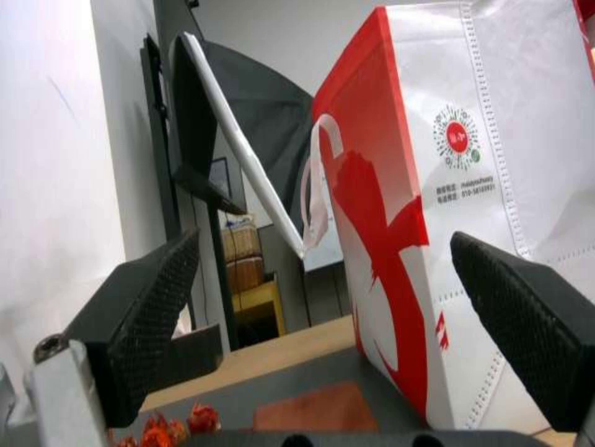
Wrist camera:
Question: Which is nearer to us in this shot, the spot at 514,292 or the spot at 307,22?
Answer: the spot at 514,292

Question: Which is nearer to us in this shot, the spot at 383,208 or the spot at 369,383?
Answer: the spot at 383,208

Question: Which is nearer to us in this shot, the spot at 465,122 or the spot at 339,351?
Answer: the spot at 465,122

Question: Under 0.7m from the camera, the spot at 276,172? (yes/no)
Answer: no

